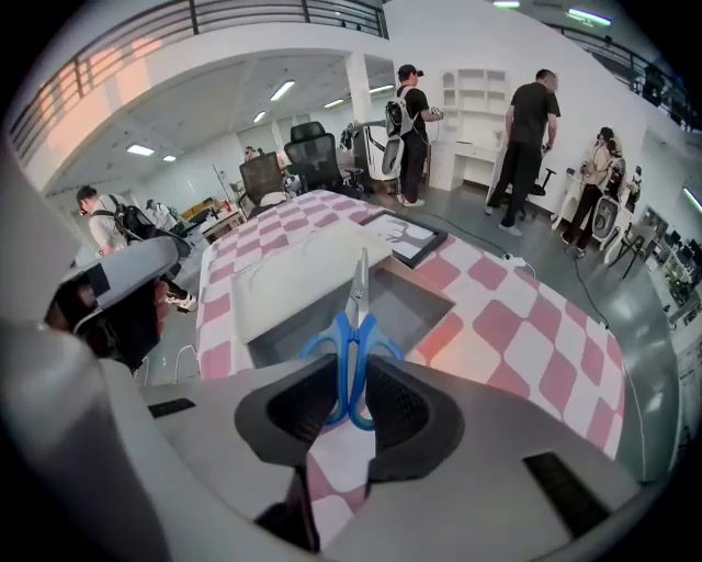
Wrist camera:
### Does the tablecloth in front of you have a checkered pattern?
Yes, the cloth has a pink and white checkered pattern.

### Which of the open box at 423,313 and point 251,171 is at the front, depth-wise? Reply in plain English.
Should be the open box at 423,313.

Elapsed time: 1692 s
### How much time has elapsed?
1692 s

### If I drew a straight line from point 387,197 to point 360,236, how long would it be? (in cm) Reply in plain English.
They're about 228.8 centimeters apart.

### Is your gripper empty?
No, it isn't.

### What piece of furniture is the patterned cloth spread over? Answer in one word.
Table

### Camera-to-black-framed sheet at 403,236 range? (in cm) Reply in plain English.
I'd estimate 37.8 centimeters.

